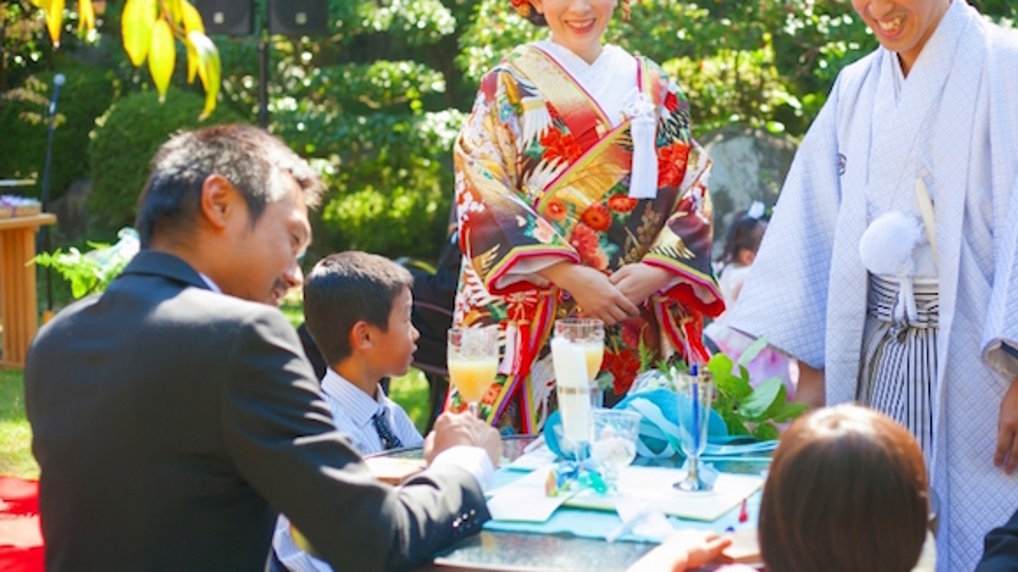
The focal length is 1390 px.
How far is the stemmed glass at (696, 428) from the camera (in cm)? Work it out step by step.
Edges: (694, 366), (694, 491)
Actual span ≈ 20.8 cm
Span in the image = 491 - 366 = 125 px
Depth = focal length * actual span / span in the image = 1390 * 20.8 / 125 = 231.3 cm
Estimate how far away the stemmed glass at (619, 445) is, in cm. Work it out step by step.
Edges: (618, 409), (608, 492)
Actual span ≈ 14.2 cm
Span in the image = sqrt((618 - 608)^2 + (492 - 409)^2) = 84 px
Depth = focal length * actual span / span in the image = 1390 * 14.2 / 84 = 235.0 cm
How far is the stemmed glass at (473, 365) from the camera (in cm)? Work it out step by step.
Edges: (475, 326), (475, 416)
Actual span ≈ 16.7 cm
Span in the image = 416 - 326 = 90 px
Depth = focal length * actual span / span in the image = 1390 * 16.7 / 90 = 257.9 cm
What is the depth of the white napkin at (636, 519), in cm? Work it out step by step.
Edges: (610, 532), (673, 532)
Actual span ≈ 9.7 cm
Span in the image = 673 - 610 = 63 px
Depth = focal length * actual span / span in the image = 1390 * 9.7 / 63 = 214.0 cm
